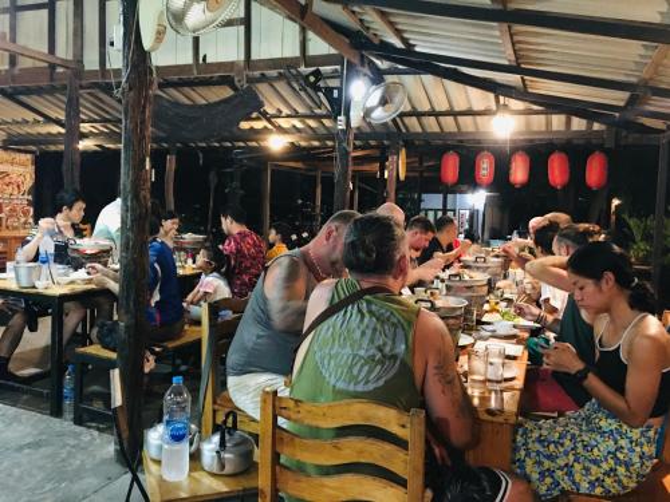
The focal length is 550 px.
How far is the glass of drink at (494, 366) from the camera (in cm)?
285.9
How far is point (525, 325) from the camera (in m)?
4.31
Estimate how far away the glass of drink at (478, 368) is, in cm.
292.2
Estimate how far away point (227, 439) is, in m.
2.92
